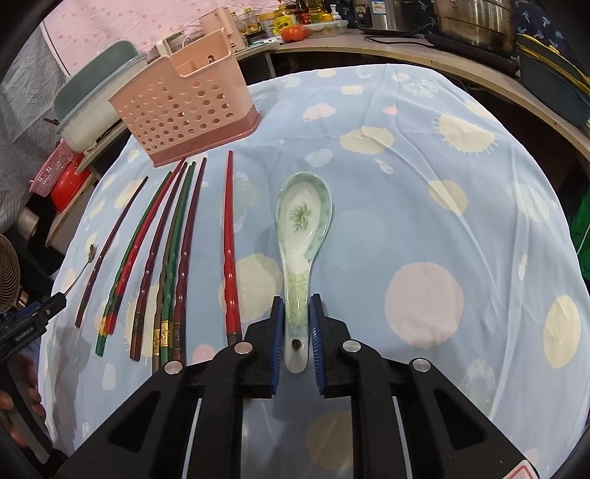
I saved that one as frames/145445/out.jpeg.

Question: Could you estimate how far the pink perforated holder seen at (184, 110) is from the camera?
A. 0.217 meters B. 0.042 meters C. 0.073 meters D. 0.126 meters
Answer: A

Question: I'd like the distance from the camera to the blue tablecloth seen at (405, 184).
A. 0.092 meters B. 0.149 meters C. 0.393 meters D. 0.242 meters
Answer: B

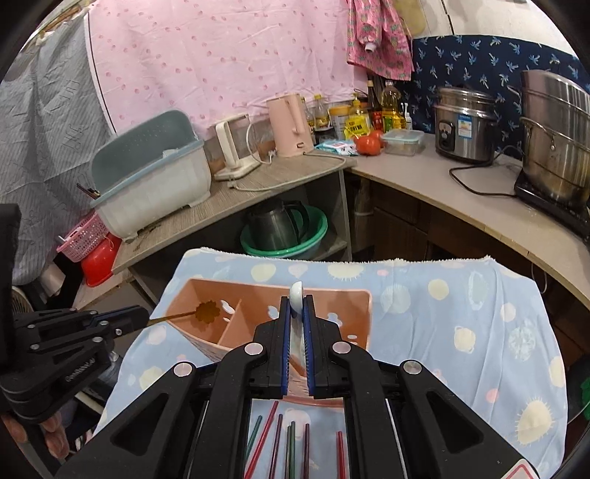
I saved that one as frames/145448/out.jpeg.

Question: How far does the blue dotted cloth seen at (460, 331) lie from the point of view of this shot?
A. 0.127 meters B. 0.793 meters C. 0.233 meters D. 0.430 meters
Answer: C

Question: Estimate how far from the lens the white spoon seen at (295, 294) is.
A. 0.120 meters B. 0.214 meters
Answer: A

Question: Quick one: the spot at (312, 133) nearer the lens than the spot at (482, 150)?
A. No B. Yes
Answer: A

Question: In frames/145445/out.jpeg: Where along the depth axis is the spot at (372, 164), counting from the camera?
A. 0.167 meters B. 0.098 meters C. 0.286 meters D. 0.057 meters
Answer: A

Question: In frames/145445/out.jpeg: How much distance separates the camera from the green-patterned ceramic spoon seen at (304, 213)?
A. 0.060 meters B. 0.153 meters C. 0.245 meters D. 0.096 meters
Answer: B

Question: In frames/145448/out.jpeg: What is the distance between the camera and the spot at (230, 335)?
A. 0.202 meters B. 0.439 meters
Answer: A

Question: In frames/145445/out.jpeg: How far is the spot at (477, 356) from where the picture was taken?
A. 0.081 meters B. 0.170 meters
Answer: A

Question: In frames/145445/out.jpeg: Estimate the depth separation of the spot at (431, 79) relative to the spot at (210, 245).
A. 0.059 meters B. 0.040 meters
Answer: A

